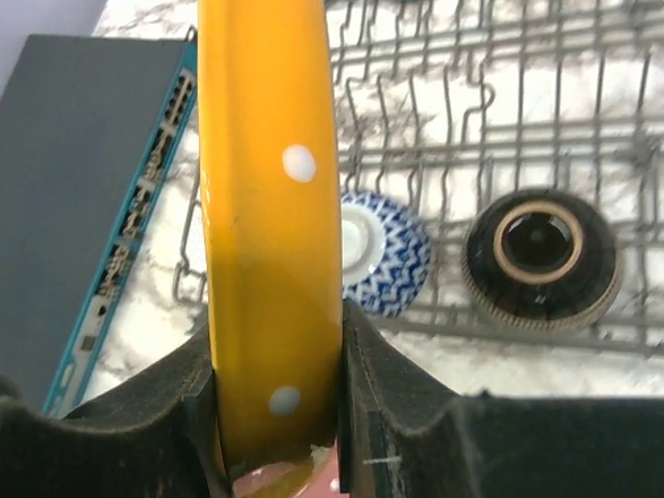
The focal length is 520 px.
Ranking the orange white-dotted scalloped plate @ (266, 164) and the brown patterned bowl @ (543, 256) by distance from the camera, which comes out farther?
a) the brown patterned bowl
b) the orange white-dotted scalloped plate
a
Say whether the point at (124, 54) sits closer to the lens than the point at (573, 50) does.
a) No
b) Yes
a
dist the point at (261, 124) to the orange white-dotted scalloped plate @ (266, 164)?
0.007 m
From where this photo was taken, how far away is the point at (106, 304)?
a) 1.133 m
b) 1.643 m
c) 0.538 m
d) 0.781 m
c
From this vantage point, how far off is the point at (202, 270)?
a) 1.002 m
b) 0.525 m
b
Which is closer to where the photo was taken from, the point at (261, 124) or the point at (41, 298)?
a) the point at (41, 298)
b) the point at (261, 124)
b
